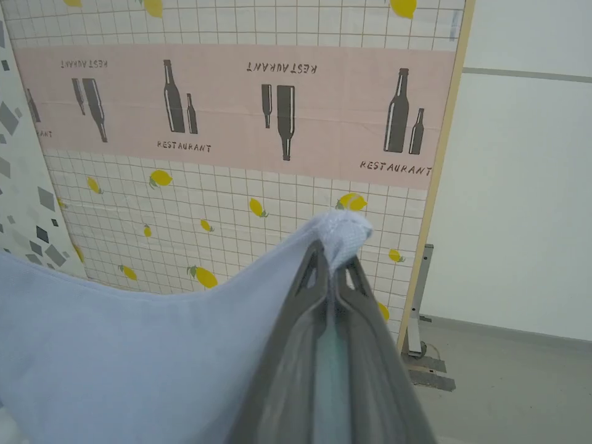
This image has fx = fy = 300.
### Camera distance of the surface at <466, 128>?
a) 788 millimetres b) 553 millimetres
a)

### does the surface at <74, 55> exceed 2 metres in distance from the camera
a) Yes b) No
b)

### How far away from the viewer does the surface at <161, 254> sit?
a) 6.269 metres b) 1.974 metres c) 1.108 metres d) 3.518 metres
c)

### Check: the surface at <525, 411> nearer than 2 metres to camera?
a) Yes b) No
a)

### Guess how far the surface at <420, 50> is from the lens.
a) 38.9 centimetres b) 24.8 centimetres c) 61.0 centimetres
c)

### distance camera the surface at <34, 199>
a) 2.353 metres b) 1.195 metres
b)

